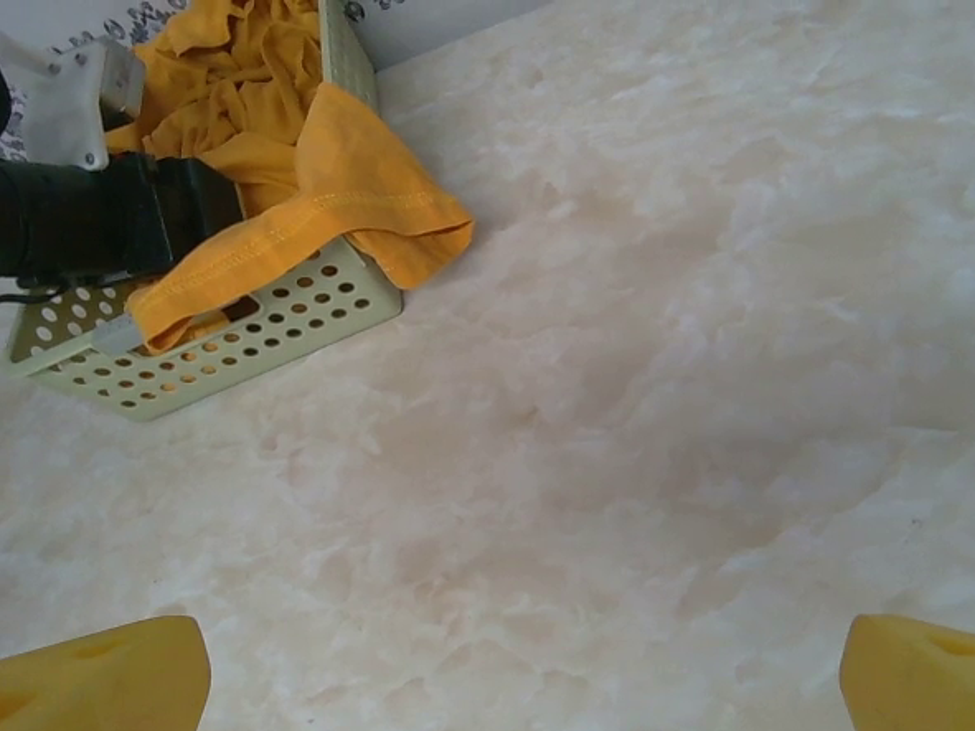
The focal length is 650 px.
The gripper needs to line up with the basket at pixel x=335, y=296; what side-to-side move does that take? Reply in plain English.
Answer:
Roughly 0.098 m left.
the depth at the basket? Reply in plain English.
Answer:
That's 0.345 m.
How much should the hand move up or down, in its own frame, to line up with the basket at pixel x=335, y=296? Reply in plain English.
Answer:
Move 0.027 m down.
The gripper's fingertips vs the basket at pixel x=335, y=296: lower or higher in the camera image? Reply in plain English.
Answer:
In the camera image, the gripper's fingertips appear lower than the basket at pixel x=335, y=296.
